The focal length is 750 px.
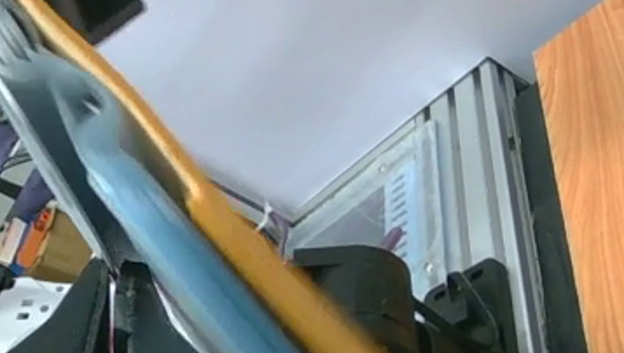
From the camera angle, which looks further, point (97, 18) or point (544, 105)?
point (544, 105)

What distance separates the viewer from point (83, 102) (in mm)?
122

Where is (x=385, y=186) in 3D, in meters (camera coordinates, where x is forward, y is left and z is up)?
(0.731, -0.063, -0.009)

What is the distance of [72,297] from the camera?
0.376 feet

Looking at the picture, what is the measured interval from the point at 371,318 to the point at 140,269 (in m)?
0.316

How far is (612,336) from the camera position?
0.462 metres

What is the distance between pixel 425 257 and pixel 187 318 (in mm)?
534

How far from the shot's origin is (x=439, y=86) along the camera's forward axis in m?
0.727

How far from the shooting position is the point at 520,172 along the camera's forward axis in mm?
615

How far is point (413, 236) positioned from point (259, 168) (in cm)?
22.6

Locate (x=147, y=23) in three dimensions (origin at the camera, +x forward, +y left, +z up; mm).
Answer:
(687, 154, 143)

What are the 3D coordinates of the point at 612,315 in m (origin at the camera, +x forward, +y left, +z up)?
(0.468, -0.165, -0.079)

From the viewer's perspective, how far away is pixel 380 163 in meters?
0.758

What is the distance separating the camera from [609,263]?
1.608 feet

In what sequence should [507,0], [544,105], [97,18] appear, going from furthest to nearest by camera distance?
[507,0] → [544,105] → [97,18]

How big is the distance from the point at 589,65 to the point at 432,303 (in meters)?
0.204

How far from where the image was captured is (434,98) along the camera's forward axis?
0.738 m

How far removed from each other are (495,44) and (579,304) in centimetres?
26.2

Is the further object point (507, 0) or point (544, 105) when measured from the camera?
point (507, 0)

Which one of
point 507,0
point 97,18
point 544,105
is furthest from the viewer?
point 507,0

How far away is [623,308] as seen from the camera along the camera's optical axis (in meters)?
0.465

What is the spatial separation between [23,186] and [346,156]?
1.134 ft
